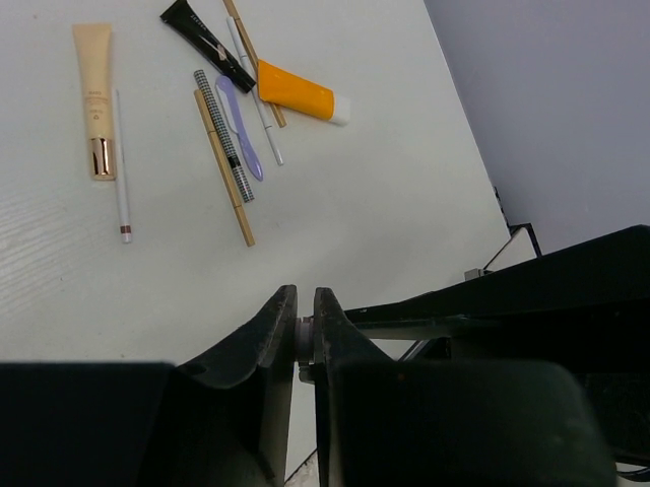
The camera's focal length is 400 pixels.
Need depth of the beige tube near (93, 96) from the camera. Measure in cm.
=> approx. 30.0 cm
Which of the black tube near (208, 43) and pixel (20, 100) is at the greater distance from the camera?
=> the black tube near (208, 43)
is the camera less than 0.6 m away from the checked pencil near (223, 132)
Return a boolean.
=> true
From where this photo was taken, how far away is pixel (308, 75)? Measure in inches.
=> approx. 17.5 in
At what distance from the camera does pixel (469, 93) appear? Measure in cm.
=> approx. 65.6 cm
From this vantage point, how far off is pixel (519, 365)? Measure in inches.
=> approx. 1.3 in
